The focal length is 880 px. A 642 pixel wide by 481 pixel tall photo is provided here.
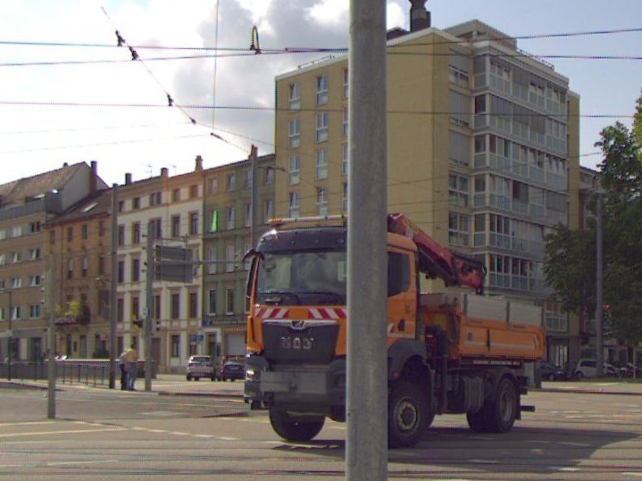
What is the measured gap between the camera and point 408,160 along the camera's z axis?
60.7m

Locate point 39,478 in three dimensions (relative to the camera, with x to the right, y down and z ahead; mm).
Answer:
(-3056, 2494, 9462)

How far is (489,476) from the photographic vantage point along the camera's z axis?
9474mm

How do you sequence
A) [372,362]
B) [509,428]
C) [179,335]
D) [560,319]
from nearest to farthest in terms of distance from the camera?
1. [372,362]
2. [509,428]
3. [560,319]
4. [179,335]

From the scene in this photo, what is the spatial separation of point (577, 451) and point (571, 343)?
206ft

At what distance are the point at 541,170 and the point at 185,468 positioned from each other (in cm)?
6068

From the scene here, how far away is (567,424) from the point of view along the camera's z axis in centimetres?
1703

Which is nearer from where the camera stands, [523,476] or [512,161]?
[523,476]

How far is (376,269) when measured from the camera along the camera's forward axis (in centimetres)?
506

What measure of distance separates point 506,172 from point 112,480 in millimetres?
57569

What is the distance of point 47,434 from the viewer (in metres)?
14.5

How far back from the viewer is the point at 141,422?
16984mm

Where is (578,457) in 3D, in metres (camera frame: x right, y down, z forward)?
(3.45, 2.78, 11.43)

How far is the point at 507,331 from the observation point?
17.3 meters

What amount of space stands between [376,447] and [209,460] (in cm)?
661

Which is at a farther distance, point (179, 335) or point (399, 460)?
point (179, 335)

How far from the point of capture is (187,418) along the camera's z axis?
718 inches

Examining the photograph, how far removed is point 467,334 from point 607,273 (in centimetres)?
4143

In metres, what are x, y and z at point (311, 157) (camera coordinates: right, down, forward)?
(-0.72, -5.97, 67.61)

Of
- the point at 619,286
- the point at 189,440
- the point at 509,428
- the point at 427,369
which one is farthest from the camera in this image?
the point at 619,286

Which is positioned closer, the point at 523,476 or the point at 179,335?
the point at 523,476

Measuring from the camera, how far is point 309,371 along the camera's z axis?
1355 centimetres

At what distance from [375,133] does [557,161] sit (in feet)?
221
